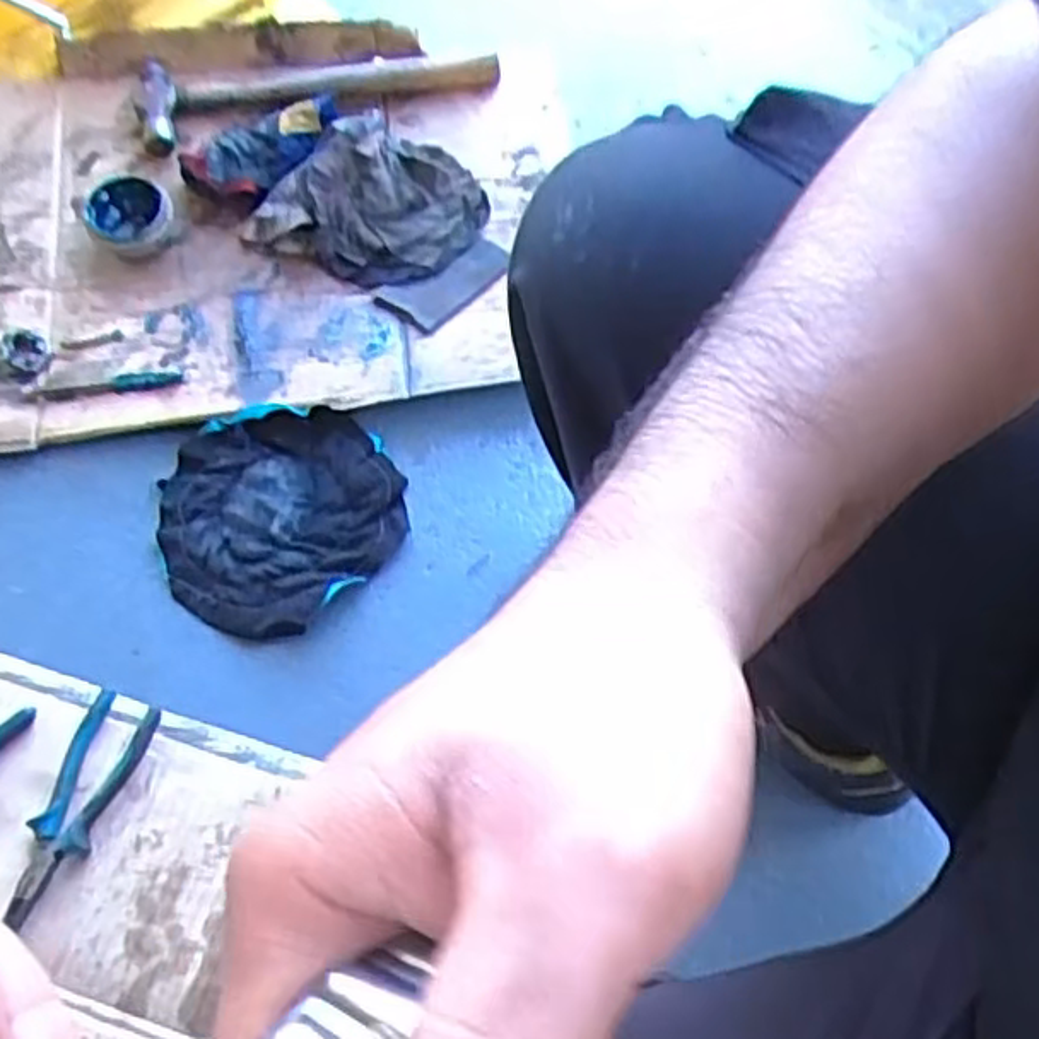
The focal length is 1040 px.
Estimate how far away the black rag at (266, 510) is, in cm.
81.9
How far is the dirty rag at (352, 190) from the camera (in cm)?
91.7
